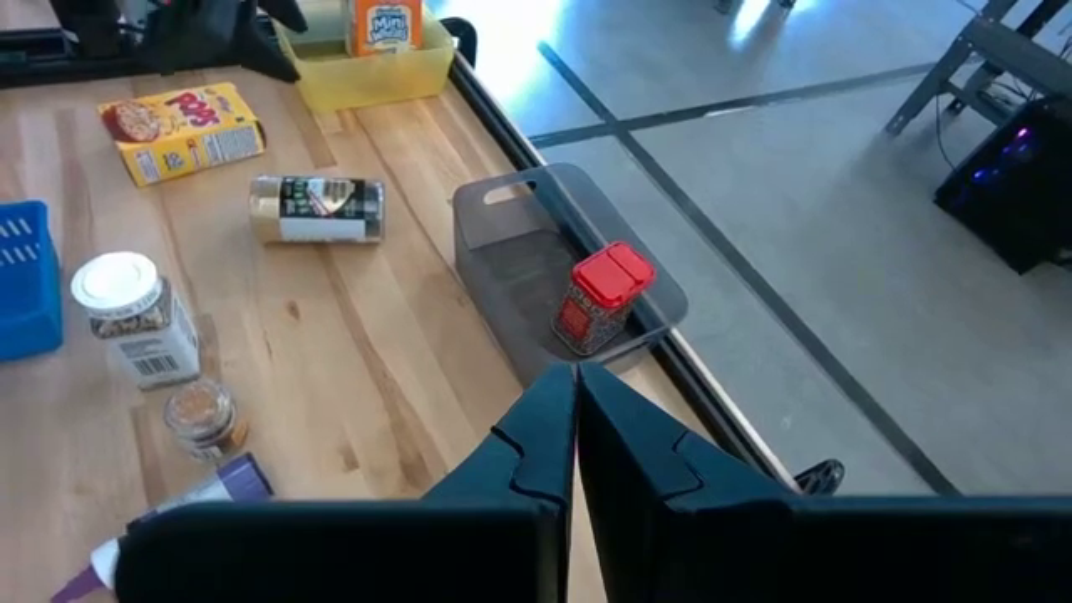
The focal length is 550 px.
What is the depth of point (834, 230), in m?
2.08
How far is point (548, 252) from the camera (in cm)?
56.4
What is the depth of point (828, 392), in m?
1.62
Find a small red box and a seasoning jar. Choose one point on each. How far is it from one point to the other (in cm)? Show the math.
Small red box: at (612, 278), depth ~ 44.3 cm
Seasoning jar: at (307, 208), depth ~ 47.0 cm
Offset in the image plane ~ 26.6 cm
Depth offset = 47.0 - 44.3 = 2.7 cm
Distance = sqrt(offset in the image plane**2 + depth offset**2) = sqrt(26.6**2 + 2.7**2) = 26.7 cm
